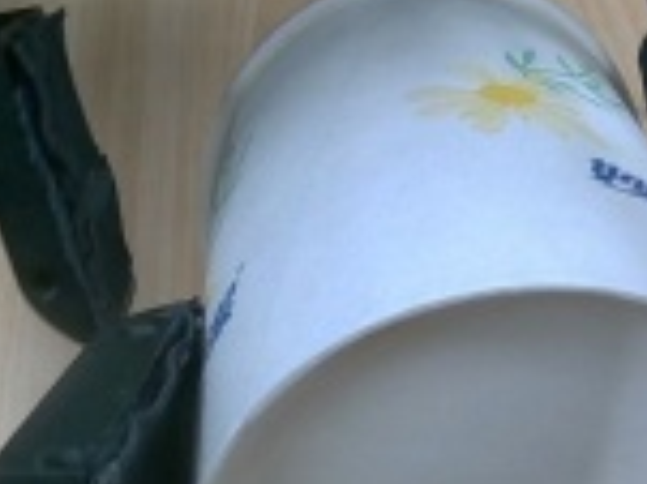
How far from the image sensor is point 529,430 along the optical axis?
0.068m

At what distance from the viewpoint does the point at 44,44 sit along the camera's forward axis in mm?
111

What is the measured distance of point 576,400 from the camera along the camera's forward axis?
0.067 meters

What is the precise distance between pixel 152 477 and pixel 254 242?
2.3 cm

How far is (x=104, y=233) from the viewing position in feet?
0.393

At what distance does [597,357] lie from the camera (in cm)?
6.6

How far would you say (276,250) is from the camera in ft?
0.262

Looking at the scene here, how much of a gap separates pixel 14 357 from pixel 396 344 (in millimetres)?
199

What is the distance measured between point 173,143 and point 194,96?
19mm

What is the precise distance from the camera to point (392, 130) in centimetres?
8.4

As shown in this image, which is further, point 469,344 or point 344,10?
point 344,10

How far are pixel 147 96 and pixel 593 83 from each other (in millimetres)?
221

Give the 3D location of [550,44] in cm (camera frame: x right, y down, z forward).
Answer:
(2.4, -2.1, 9.8)

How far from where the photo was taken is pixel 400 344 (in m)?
0.066

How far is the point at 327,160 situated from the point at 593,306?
30 millimetres

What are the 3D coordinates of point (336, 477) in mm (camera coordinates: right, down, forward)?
(1, 18, 70)

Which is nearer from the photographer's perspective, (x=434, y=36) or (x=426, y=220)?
(x=426, y=220)

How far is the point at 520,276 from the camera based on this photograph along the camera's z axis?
64 millimetres

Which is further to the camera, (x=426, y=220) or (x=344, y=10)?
(x=344, y=10)

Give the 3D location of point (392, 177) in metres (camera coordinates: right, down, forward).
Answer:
(0.006, -0.005, 0.077)

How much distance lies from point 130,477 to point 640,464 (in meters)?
0.039
